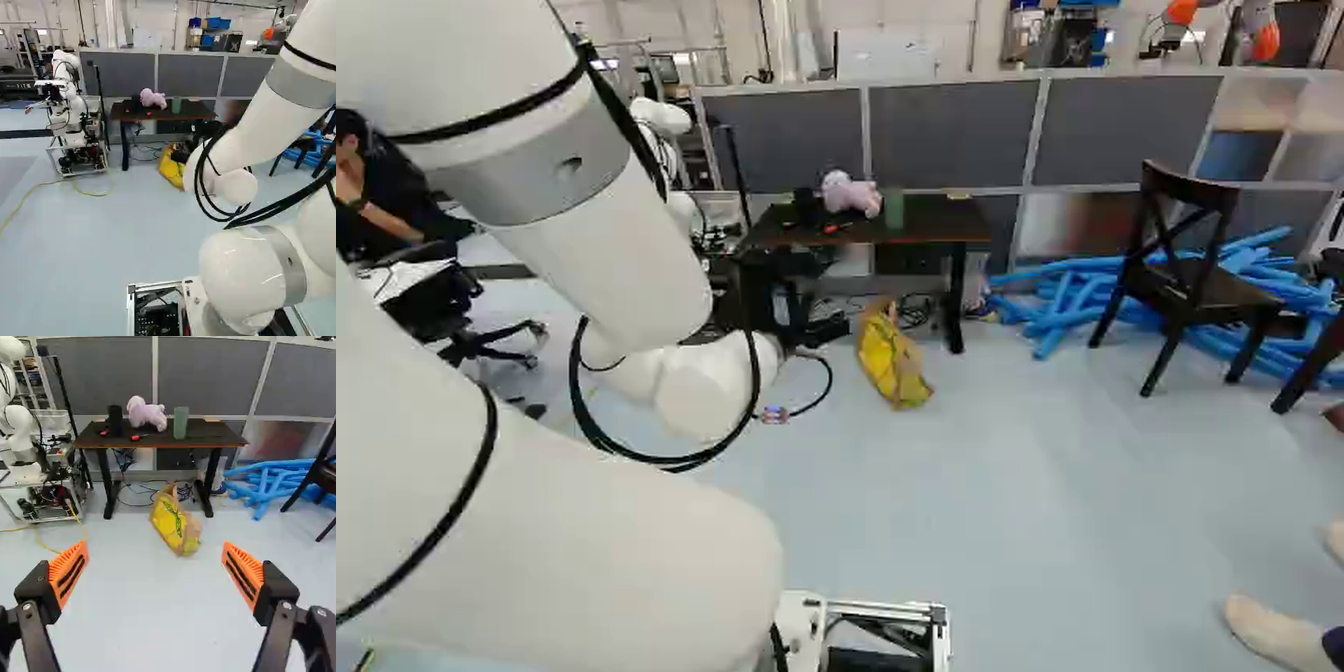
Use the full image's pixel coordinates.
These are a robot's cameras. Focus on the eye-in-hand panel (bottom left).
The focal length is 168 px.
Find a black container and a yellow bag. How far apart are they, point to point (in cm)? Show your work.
Black container: pixel (115, 420), depth: about 102.5 cm
Yellow bag: pixel (171, 523), depth: about 119.5 cm
Difference across the image: about 73.1 cm
Depth difference = 119.5 - 102.5 = 17.0 cm
Straight-line distance = sqrt(difference across the image^2 + depth difference^2) = sqrt(73.1^2 + 17.0^2) = 75.1 cm
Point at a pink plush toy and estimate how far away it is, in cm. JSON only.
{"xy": [145, 415], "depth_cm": 112.3}
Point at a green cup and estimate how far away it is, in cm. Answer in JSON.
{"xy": [181, 422], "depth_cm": 99.4}
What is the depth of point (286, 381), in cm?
131.9
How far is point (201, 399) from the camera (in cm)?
137.2
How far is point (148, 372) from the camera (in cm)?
123.9
